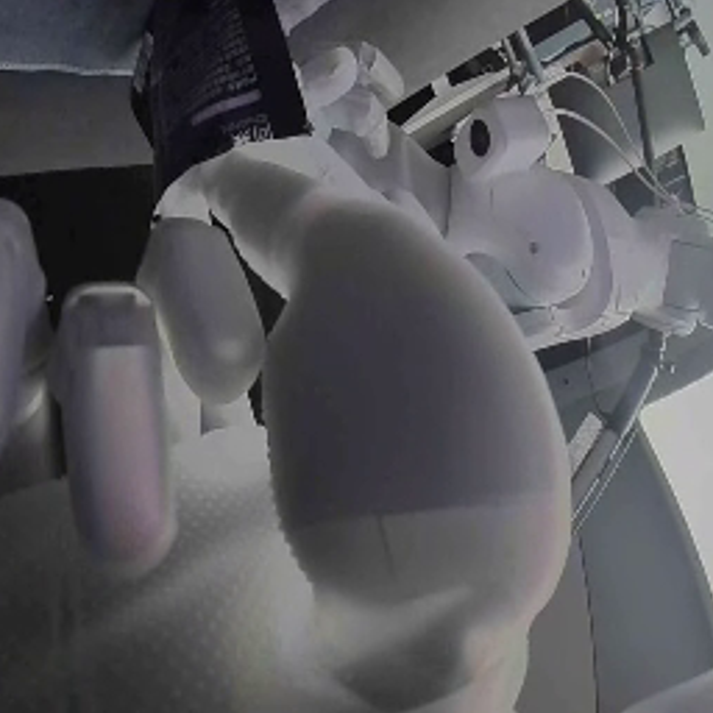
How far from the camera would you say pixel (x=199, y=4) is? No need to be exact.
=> That's 13 centimeters.
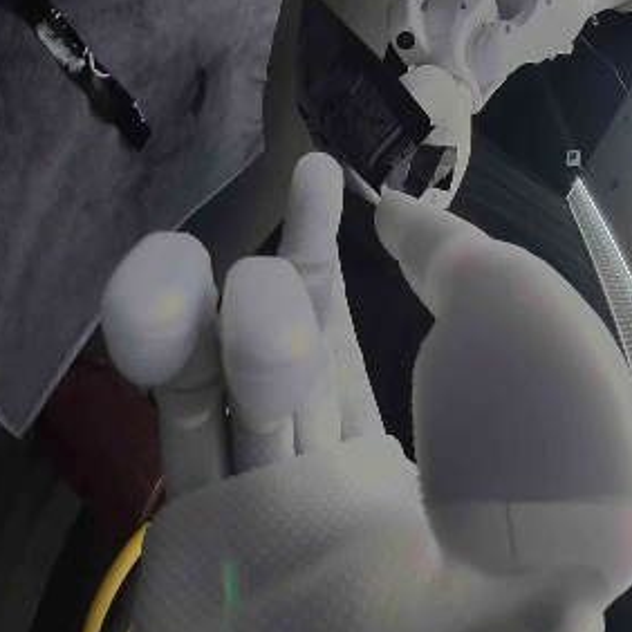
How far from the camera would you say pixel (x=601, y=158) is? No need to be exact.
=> That's 148 centimeters.
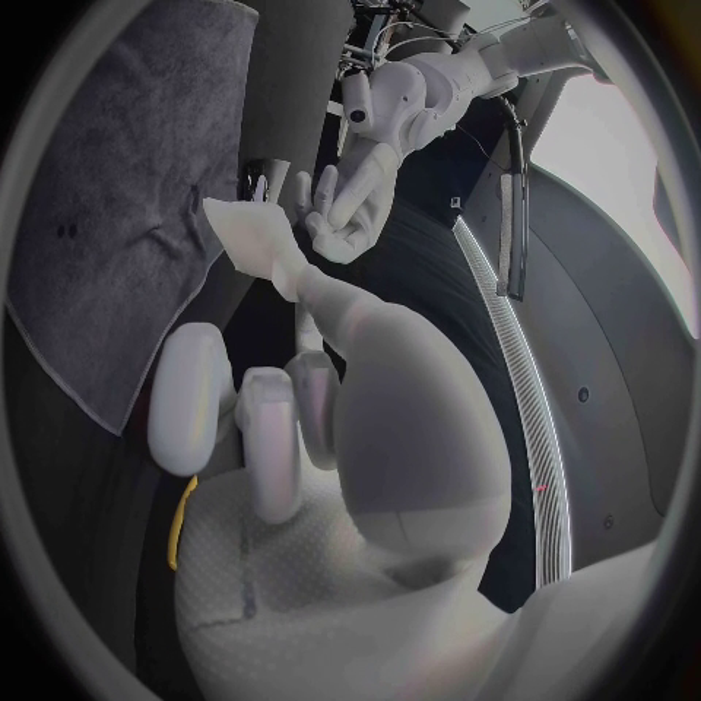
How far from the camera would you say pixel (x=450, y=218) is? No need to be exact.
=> That's 212 centimeters.
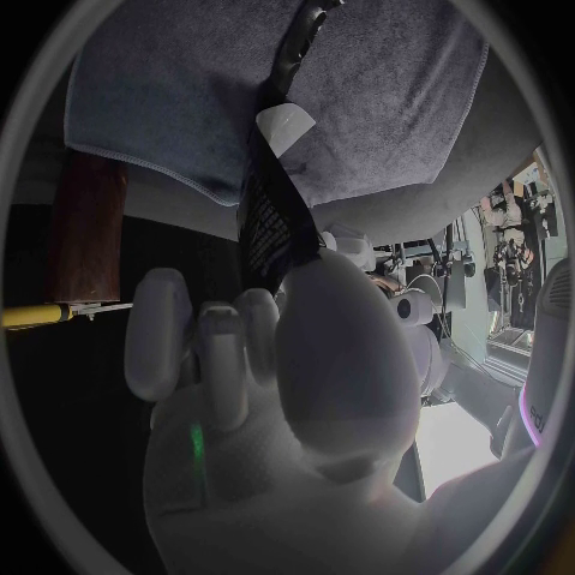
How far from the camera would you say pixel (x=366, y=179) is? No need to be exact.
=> That's 19 centimeters.
